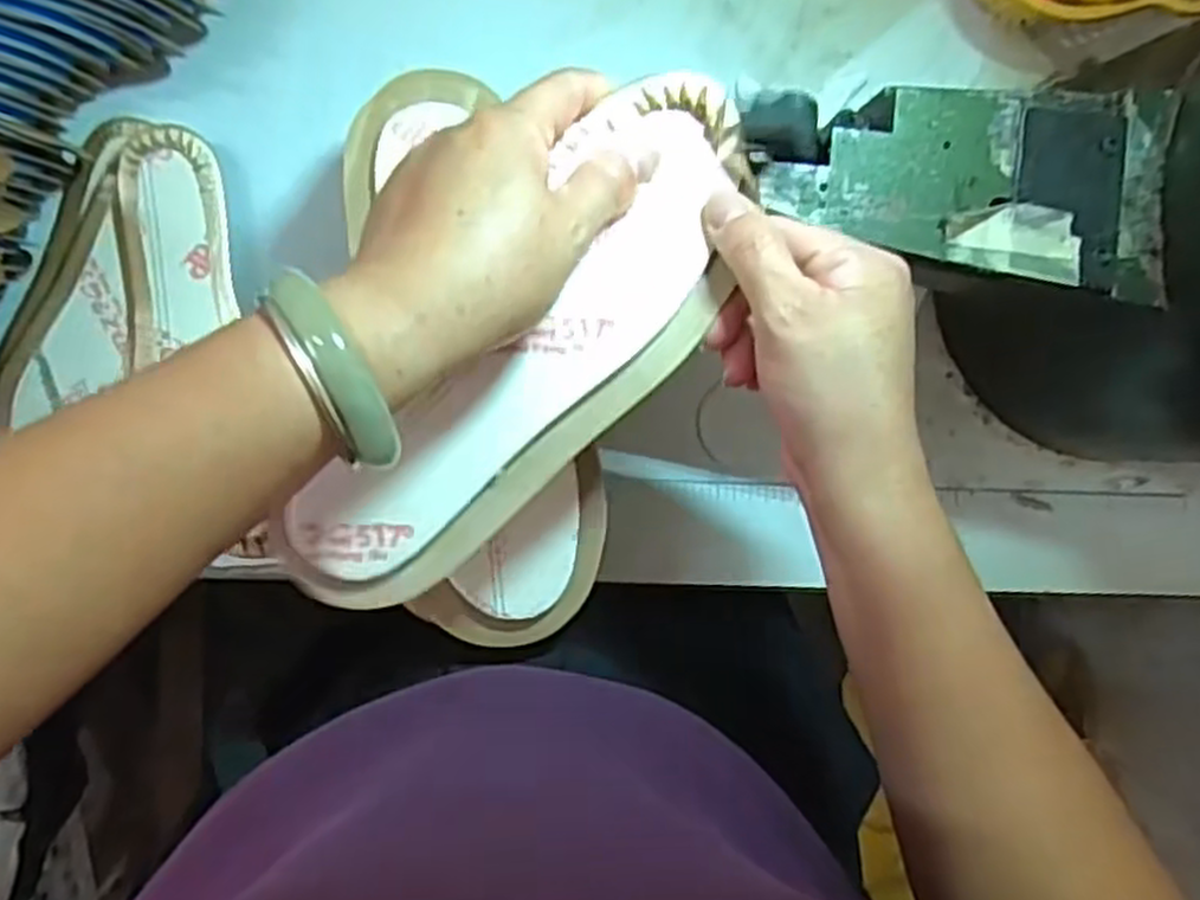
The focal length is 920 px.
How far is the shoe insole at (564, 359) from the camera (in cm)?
35.0
